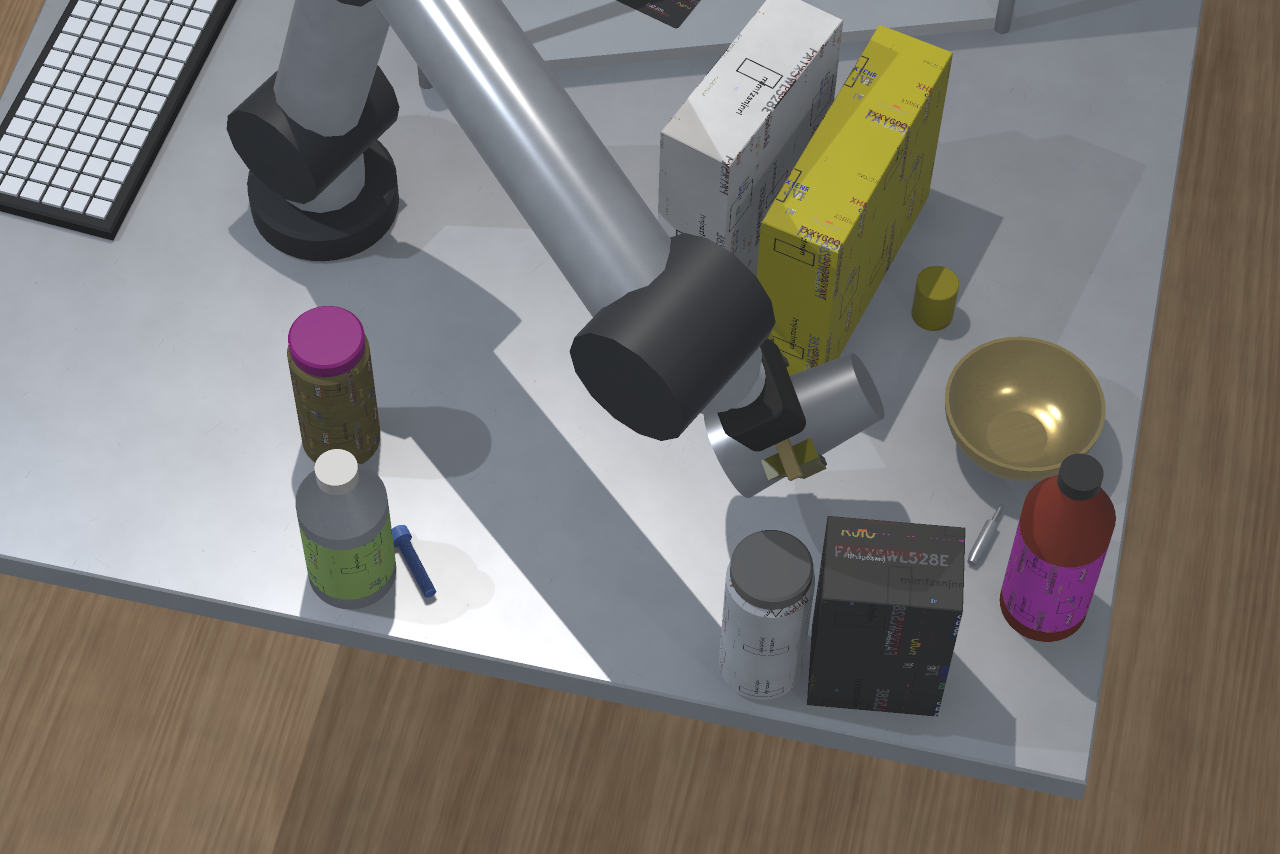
The jar @ (766,614) — depth?
A: 96 cm
B: 182 cm
B
is the bottle @ (1058,551) nearer to camera compared to the surface at (1122,637)
A: No
B: Yes
B
From the camera, how far is the surface at (714,12)?
A: 64 cm
B: 34 cm
C: 120 cm
D: 226 cm
D
Depth to the cylinder @ (935,298), please.
A: 106 cm
B: 403 cm
C: 55 cm
D: 207 cm
D
How far is the cylinder @ (935,298) located from the jar @ (766,614)?
A: 54 cm
B: 37 cm
B
Roughly how far is the bottle @ (1058,551) from the surface at (957,479) in the actual scene?
A: 13 cm
B: 19 cm
B
